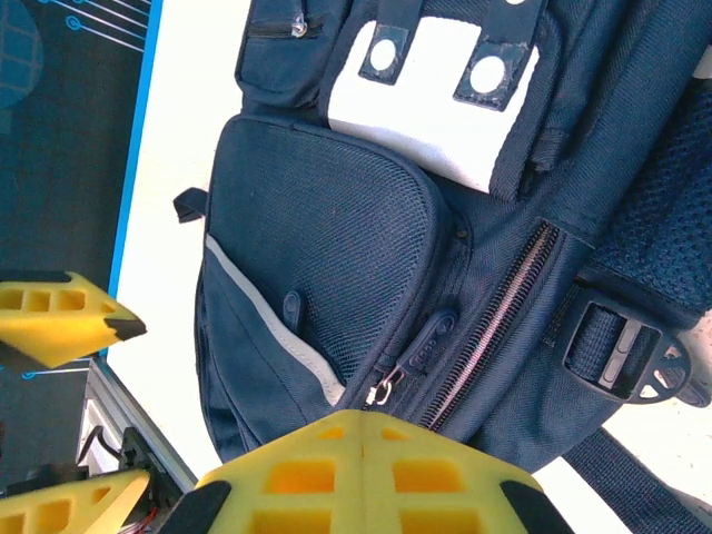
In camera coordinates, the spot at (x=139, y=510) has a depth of 48.7 centimetres.
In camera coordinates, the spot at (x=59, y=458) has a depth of 75.3 centimetres.
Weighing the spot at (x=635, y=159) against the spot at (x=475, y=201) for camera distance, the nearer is the spot at (x=635, y=159).
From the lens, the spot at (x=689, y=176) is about 14.3 centimetres away.
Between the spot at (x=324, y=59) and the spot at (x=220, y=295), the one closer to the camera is the spot at (x=324, y=59).
